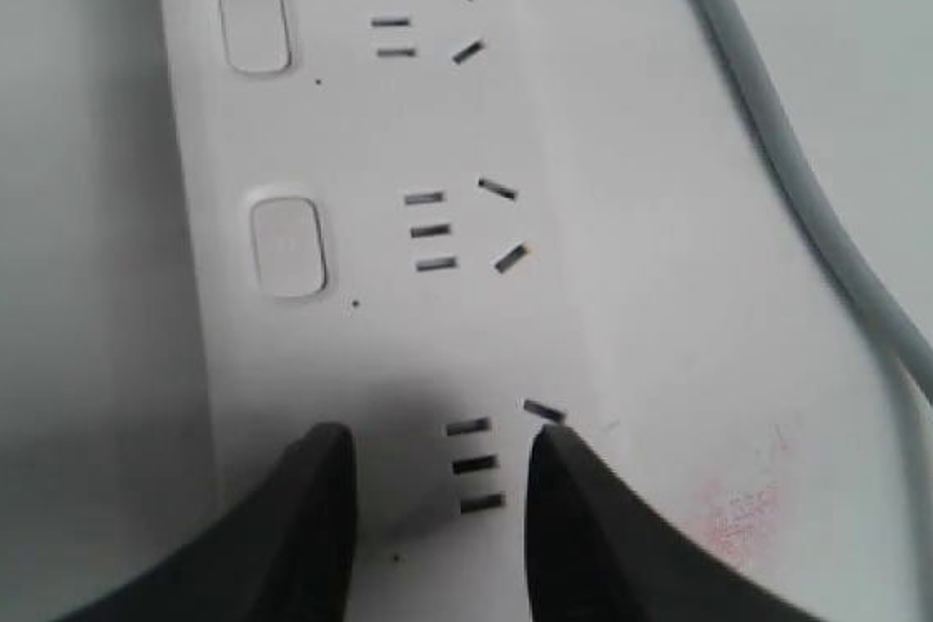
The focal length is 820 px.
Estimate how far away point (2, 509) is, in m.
0.157
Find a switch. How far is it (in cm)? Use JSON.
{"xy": [251, 7], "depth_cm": 16.0}
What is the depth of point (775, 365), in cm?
21.0
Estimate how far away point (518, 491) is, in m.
0.149
